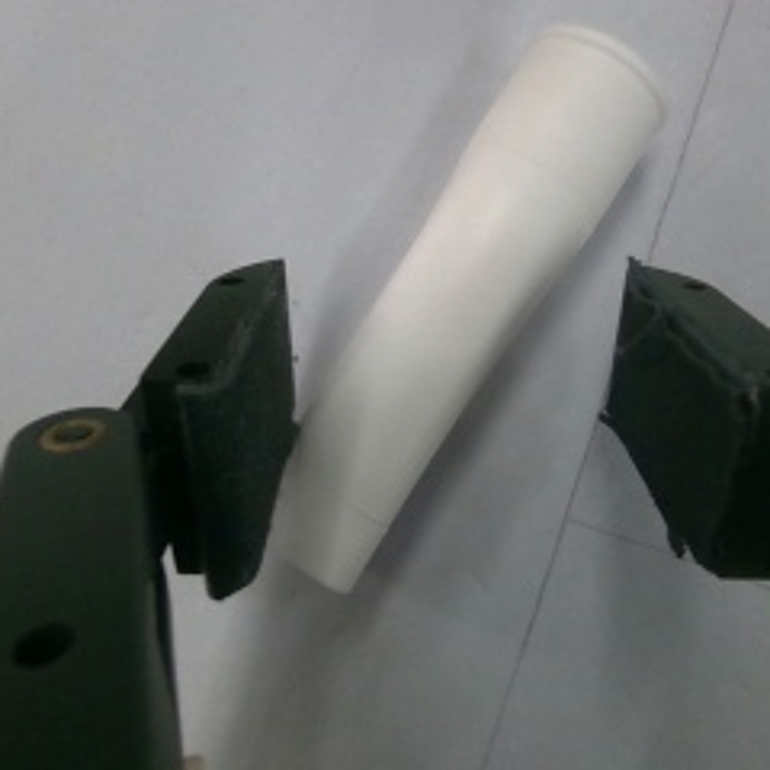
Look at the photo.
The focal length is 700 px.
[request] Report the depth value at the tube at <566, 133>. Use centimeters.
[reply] 9.9
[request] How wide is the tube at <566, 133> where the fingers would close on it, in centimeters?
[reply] 1.9
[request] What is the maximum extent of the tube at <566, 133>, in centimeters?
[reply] 8.8
